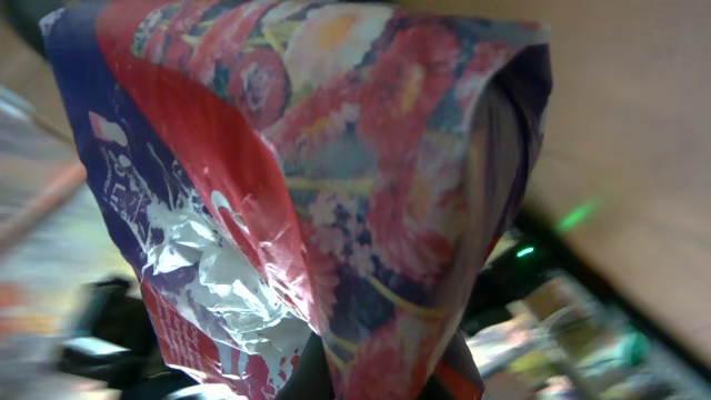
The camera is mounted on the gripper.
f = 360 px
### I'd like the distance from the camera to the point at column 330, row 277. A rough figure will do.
approximately 66 millimeters

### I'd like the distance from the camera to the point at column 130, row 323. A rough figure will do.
approximately 300 millimeters

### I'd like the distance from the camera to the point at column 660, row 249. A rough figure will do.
approximately 246 millimeters

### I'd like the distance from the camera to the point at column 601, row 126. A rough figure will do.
approximately 210 millimeters

